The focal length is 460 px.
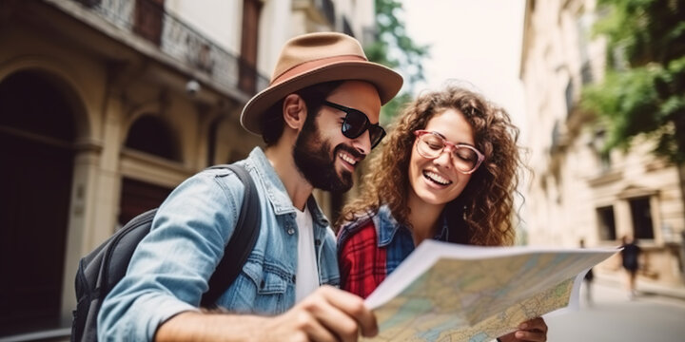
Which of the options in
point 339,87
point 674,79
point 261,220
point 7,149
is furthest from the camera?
point 674,79

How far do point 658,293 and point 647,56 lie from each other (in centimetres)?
643

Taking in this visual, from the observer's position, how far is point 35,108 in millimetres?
7730

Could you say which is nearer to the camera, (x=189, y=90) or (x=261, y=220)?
(x=261, y=220)

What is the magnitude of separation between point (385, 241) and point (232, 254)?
85 centimetres

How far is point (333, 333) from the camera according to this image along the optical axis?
77 cm

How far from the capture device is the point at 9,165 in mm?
7102

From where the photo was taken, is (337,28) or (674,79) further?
(337,28)

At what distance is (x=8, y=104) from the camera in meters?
7.20

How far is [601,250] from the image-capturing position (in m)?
1.00

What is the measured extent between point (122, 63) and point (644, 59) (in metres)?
10.8

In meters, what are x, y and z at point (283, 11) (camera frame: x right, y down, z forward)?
(-1.80, -4.91, 14.01)

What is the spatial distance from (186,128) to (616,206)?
16.2 metres

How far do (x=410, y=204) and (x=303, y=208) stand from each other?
0.61 meters

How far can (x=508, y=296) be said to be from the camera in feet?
3.26

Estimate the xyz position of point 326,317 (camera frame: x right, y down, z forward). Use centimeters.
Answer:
(-3, 25, 76)

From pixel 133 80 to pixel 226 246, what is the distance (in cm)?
875

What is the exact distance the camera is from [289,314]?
800mm

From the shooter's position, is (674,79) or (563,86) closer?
(674,79)

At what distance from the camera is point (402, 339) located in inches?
36.8

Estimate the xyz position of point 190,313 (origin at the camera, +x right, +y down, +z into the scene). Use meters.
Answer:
(-0.30, 0.28, 0.89)

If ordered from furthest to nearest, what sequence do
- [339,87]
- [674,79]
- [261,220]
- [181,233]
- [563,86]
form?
[563,86]
[674,79]
[339,87]
[261,220]
[181,233]

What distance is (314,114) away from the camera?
1606 millimetres
